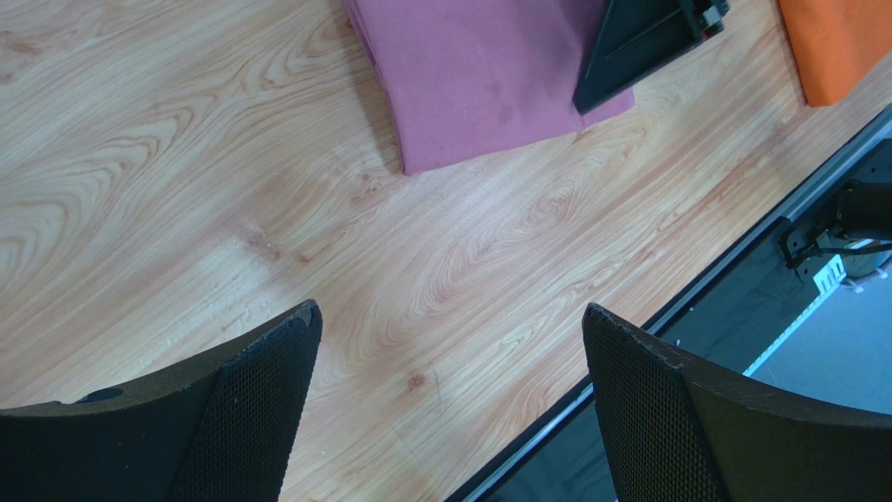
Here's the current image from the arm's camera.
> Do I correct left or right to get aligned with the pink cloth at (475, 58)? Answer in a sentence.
That's right.
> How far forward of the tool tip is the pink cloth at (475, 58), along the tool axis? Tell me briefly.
Estimated 10.4 inches.
